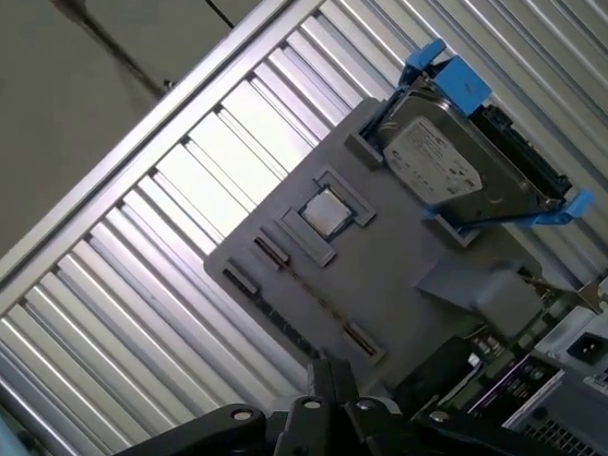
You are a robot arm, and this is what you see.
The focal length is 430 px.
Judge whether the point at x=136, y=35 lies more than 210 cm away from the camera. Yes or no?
No
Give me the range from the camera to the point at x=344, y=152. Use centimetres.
Somewhere near 36.6 cm.
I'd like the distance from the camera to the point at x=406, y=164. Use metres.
I'd estimate 0.322 m.
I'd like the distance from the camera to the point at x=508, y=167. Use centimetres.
Somewhere near 22.4 cm.
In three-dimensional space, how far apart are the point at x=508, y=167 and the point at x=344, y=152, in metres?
About 0.163 m apart.
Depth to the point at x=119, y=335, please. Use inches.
Estimated at 14.4 in.
